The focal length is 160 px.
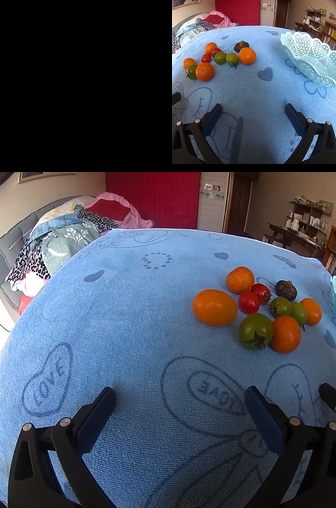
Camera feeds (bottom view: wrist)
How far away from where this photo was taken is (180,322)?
0.159m

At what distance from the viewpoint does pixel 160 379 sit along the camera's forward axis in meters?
0.121

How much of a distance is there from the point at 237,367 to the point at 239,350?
1.9 centimetres

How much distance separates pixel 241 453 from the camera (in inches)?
3.30

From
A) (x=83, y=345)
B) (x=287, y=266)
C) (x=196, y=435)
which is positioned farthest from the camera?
(x=287, y=266)

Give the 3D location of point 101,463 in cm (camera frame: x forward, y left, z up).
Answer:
(7.9, 4.9, -8.5)

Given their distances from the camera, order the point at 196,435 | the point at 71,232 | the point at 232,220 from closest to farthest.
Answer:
1. the point at 196,435
2. the point at 71,232
3. the point at 232,220

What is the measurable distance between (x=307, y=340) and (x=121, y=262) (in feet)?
1.004

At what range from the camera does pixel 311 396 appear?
10.4 centimetres

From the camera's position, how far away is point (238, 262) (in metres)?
0.258

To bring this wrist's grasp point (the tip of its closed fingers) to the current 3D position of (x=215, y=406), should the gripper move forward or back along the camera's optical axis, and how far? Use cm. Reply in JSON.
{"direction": "back", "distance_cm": 2.1}

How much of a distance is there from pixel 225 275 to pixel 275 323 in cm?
12.6

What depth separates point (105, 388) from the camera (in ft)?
0.340

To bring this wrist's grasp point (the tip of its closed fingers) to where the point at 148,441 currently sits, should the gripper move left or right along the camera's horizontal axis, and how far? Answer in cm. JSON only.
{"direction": "left", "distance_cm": 2.4}

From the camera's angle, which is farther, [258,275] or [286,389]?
[258,275]

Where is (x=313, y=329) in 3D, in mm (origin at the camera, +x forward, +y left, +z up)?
(157, -209, 17)

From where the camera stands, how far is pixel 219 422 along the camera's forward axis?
0.333ft

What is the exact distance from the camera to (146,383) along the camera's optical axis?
120mm

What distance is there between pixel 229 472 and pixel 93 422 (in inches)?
3.77

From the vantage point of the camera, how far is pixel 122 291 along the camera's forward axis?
19.0 centimetres

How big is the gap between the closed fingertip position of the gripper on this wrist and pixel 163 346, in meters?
0.035

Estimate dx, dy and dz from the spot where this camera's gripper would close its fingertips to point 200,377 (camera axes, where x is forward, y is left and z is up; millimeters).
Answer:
(-6, -16, 7)

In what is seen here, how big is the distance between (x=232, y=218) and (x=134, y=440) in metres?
5.614

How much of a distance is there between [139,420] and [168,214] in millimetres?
3126

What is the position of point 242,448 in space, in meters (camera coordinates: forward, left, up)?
(0.087, -0.053, -0.079)

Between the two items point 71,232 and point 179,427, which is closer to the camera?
point 179,427

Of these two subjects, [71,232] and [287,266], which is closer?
[287,266]
